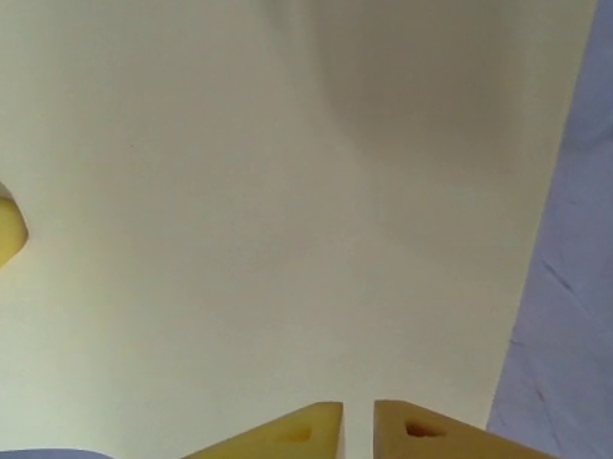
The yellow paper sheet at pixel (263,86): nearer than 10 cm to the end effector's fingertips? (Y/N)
Y
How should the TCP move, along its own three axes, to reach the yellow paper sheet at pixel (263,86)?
1.8 cm to the left, 4.5 cm up and 4.1 cm forward
